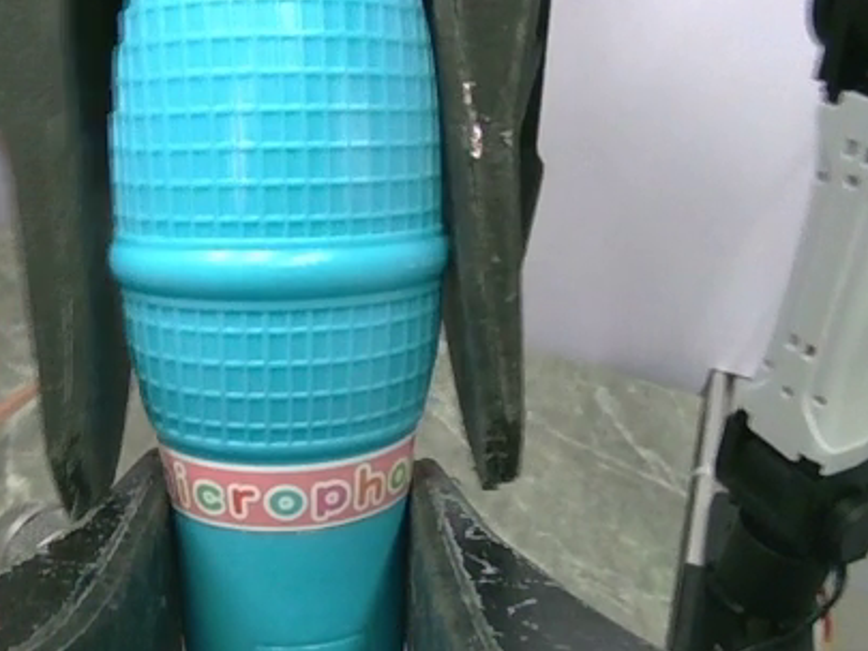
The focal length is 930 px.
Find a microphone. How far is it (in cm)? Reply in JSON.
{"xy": [279, 221], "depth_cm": 10.2}
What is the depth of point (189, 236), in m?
0.106
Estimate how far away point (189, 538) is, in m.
0.118
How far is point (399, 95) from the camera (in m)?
0.106
